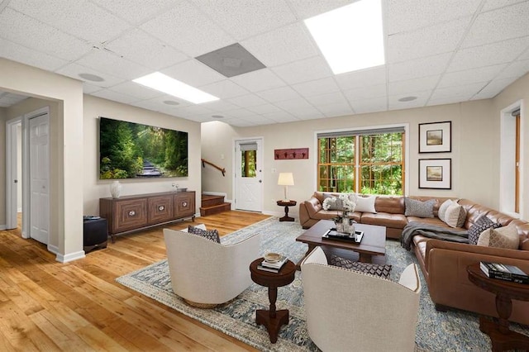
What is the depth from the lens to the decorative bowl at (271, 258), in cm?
188.7
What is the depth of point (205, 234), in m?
2.426
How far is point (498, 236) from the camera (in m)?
2.105
